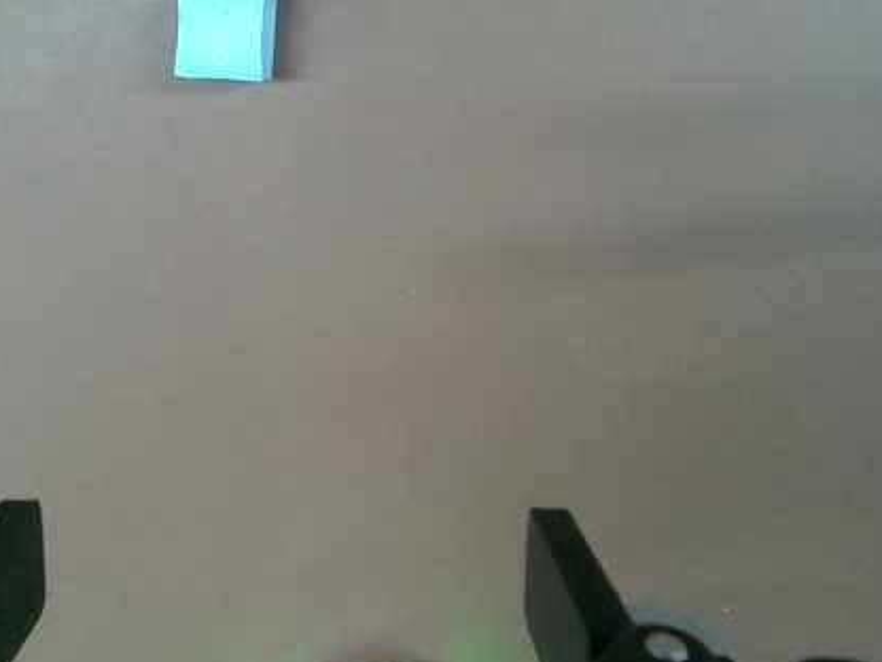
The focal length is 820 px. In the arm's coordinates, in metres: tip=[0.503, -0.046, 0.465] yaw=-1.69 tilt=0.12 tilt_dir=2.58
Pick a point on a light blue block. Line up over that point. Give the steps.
Light blue block: pixel (225, 43)
Where the gripper would land: (354, 207)
Offset right in the image ≈ -0.081 m
Offset up in the image ≈ 0.119 m
Image right, in the arm's axes = (cos(yaw), sin(yaw)) = (cos(-1.69), sin(-1.69)) = (-0.119, -0.993)
Image up, in the arm's axes = (-sin(yaw), cos(yaw)) = (0.993, -0.119)
Move = offset right * image right + offset up * image up = -0.081 * (-0.119, -0.993) + 0.119 * (0.993, -0.119) = (0.128, 0.066) m
Target = tip + move = (0.503, -0.046) + (0.128, 0.066) = (0.631, 0.020) m
Length of the move = sqrt(0.128^2 + 0.066^2) = 0.144 m
Lined up before the move (within 0.02 m)? 0.144 >= 0.02, so no
